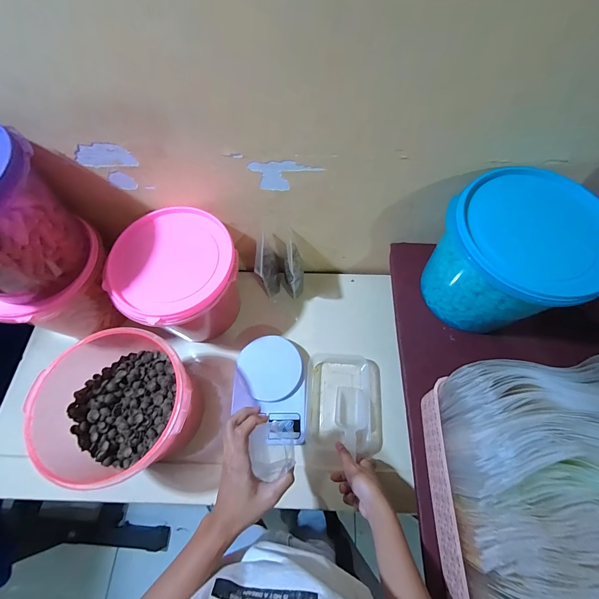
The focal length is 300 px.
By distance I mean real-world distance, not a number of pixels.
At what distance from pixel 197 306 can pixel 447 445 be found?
40.3cm

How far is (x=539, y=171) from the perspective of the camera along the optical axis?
1.365ft

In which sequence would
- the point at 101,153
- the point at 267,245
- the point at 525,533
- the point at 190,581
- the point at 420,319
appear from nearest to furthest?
the point at 190,581 → the point at 525,533 → the point at 101,153 → the point at 420,319 → the point at 267,245

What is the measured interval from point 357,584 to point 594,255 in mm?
486

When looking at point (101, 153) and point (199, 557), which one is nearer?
point (199, 557)

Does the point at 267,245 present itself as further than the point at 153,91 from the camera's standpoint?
Yes

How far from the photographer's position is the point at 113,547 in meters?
1.036

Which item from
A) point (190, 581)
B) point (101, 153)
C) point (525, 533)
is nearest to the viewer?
point (190, 581)

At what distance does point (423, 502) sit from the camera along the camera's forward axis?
42.2cm

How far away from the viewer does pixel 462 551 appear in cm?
34.0

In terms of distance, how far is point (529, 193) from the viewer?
422mm

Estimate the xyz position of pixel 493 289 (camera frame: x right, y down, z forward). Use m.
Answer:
(0.266, -0.013, 0.410)

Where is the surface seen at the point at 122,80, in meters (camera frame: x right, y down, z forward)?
(-0.209, -0.258, 0.351)

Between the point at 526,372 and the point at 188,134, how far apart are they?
0.537 meters

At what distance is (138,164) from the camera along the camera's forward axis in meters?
0.468

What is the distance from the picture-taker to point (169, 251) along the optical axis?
511 millimetres

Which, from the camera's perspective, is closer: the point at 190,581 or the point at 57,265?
the point at 190,581

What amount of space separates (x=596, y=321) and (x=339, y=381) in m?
0.461

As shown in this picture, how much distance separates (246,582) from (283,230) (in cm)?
50.6

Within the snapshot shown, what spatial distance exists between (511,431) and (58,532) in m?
1.276

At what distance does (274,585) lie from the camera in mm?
278

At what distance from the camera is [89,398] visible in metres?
0.491

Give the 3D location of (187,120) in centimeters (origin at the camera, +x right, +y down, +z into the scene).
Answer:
(-15.1, -24.0, 39.9)
